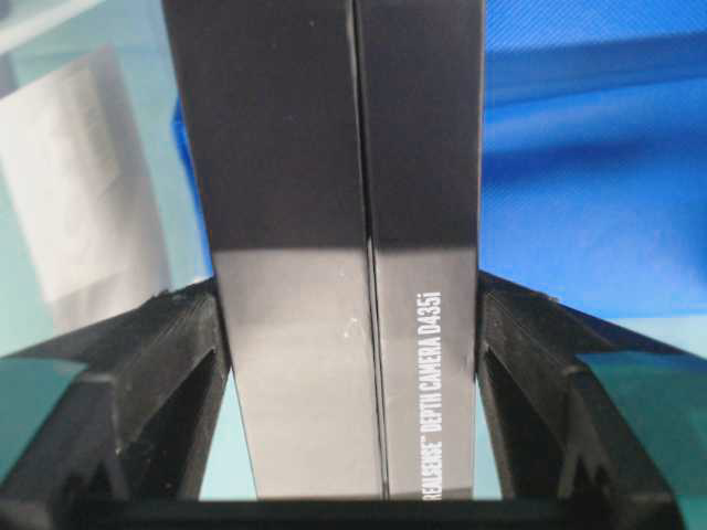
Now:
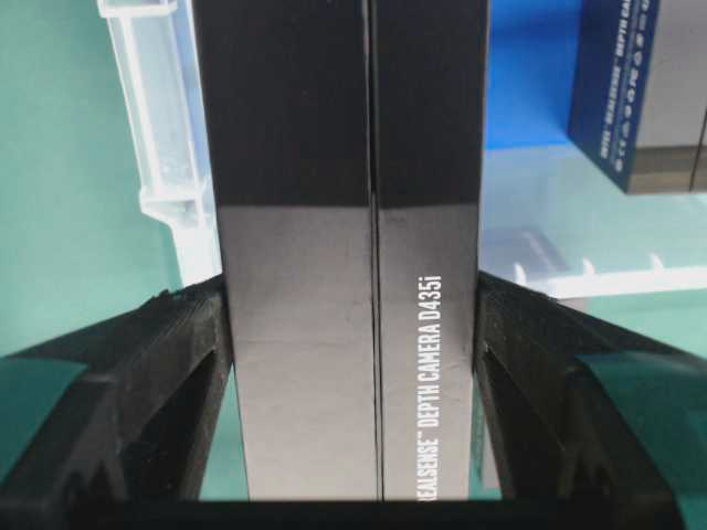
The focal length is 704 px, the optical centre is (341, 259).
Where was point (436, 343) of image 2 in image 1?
moved
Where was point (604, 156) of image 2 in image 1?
out of view
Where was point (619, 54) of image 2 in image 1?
out of view
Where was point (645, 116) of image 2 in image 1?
out of view
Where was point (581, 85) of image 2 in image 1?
out of view
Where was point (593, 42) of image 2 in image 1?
out of view
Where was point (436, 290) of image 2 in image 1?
moved
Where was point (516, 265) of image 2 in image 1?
out of view
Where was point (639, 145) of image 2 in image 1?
out of view
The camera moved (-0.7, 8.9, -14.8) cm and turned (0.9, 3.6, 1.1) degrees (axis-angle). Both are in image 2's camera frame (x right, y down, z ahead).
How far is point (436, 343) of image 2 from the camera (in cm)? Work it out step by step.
Match in image 1: it moved, so can't triangulate
Estimated depth: about 15.4 cm
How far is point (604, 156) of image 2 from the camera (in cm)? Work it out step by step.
Match in image 1: out of view, so can't triangulate
Estimated depth: about 36.1 cm
